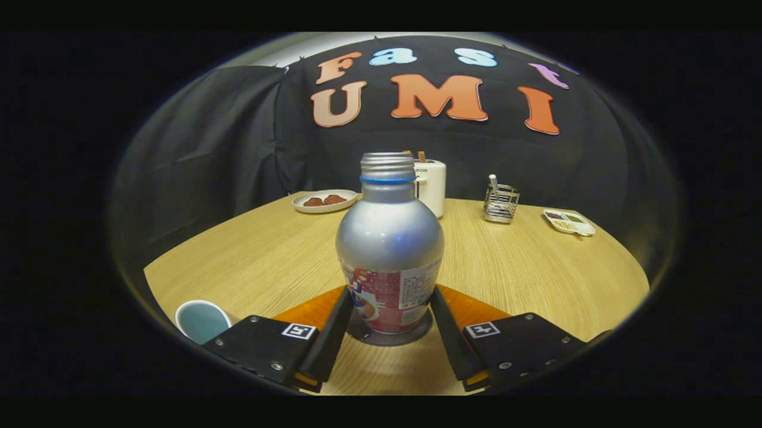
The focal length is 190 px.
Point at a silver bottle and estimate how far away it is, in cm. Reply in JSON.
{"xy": [390, 236], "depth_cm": 9.7}
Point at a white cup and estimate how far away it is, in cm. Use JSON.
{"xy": [430, 170], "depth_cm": 40.8}
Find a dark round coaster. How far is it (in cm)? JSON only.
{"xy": [361, 331], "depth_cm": 15.4}
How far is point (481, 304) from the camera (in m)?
0.104
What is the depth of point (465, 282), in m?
0.227
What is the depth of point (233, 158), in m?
0.683
